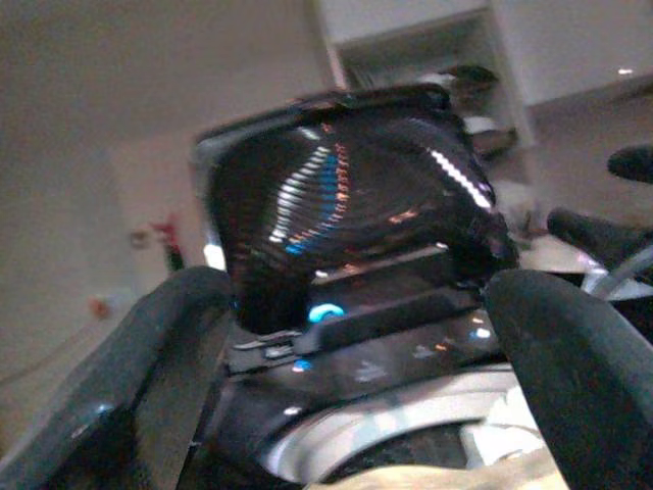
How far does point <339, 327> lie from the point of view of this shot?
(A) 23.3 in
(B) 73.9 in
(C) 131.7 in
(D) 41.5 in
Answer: A
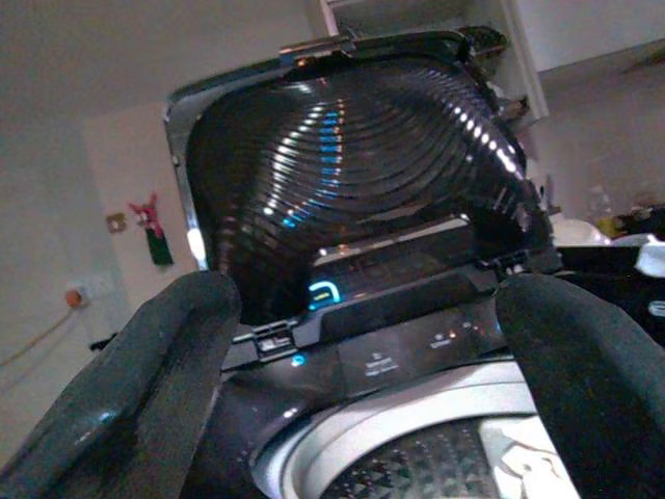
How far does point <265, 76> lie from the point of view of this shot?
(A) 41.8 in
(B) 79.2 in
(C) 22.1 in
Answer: C
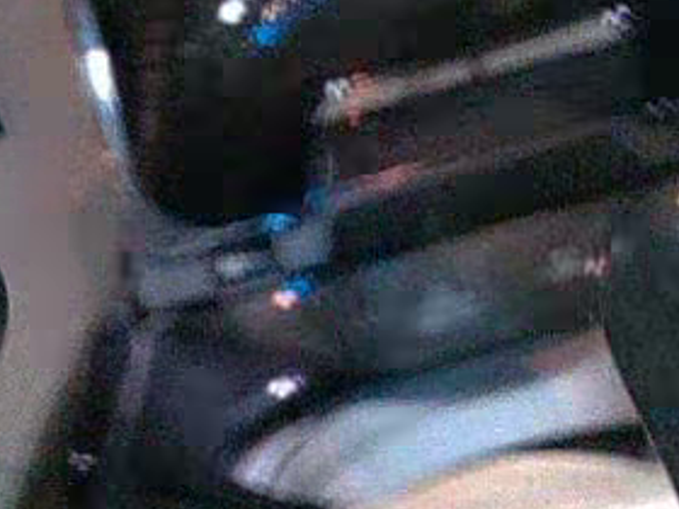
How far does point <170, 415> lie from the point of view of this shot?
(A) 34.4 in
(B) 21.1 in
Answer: B
